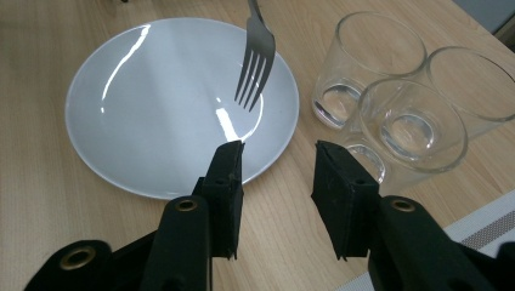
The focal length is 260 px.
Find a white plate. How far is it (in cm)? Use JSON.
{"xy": [154, 112], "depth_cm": 24.6}
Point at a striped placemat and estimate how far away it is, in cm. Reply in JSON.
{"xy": [484, 229], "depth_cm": 22.9}
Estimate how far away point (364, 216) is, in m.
0.074
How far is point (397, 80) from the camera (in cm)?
18.5
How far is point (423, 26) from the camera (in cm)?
36.2
